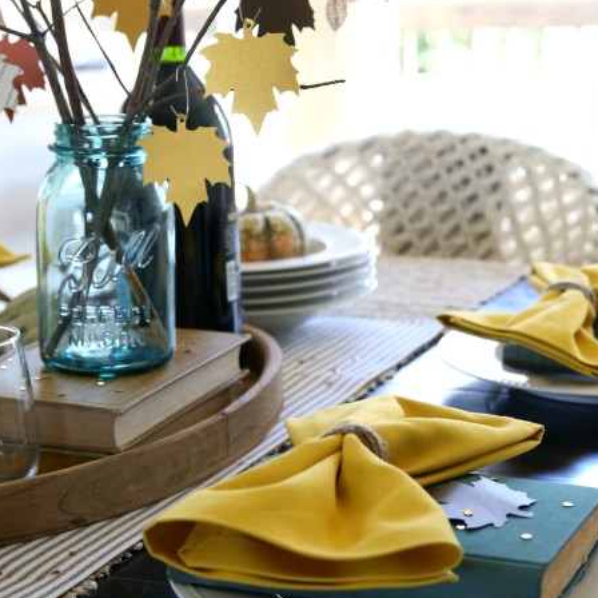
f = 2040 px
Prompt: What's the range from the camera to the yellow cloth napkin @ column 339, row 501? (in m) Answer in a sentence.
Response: The camera is 1.12 m from the yellow cloth napkin @ column 339, row 501.

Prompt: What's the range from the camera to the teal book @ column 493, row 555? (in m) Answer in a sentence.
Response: The camera is 1.07 m from the teal book @ column 493, row 555.

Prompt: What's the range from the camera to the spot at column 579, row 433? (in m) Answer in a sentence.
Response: The camera is 1.46 m from the spot at column 579, row 433.

